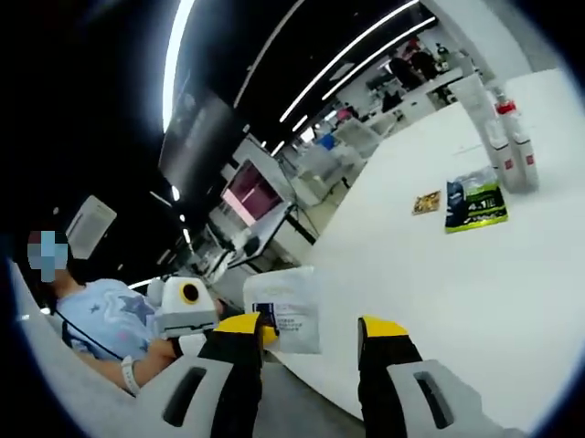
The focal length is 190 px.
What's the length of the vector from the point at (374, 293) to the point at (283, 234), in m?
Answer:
1.808
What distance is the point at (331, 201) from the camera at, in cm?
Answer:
331.6
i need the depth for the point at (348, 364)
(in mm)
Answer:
214
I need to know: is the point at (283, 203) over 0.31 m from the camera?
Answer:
Yes
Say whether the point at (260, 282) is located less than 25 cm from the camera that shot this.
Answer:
Yes
